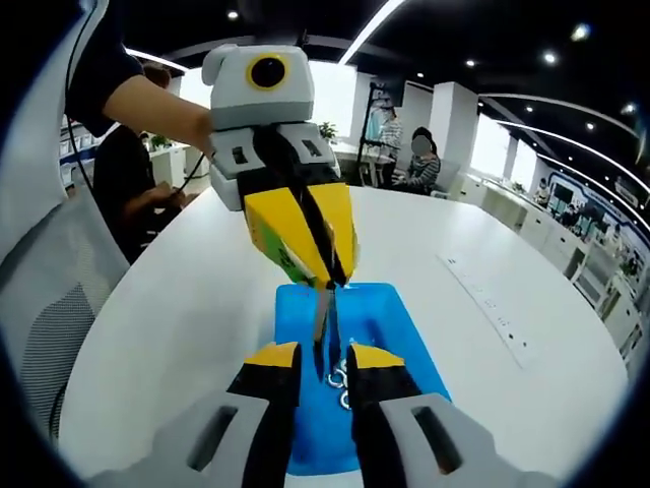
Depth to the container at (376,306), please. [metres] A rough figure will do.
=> 0.23
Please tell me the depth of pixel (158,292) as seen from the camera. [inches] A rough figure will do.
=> 9
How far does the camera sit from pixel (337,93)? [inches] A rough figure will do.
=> 137
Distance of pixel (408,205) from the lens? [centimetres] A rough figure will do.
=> 66
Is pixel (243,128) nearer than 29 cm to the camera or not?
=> yep
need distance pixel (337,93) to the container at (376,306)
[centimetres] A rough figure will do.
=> 455
